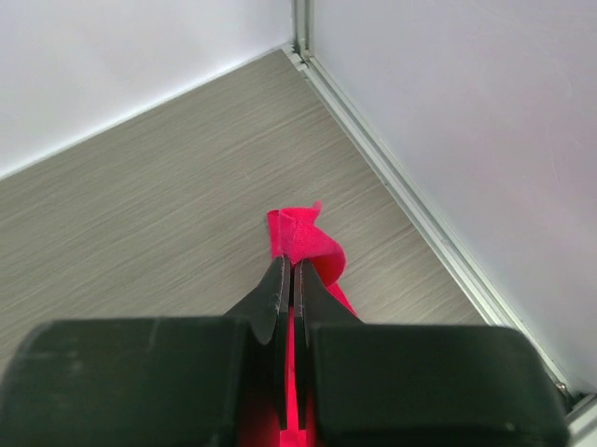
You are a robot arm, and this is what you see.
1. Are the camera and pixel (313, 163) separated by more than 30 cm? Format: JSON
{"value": true}
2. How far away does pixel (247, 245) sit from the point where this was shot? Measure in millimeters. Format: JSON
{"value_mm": 538}
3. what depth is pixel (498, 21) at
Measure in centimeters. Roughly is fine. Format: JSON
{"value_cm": 33}
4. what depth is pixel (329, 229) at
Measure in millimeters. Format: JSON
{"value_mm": 544}
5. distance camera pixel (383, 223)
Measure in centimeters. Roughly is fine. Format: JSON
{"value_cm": 55}
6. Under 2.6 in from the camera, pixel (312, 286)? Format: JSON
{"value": false}
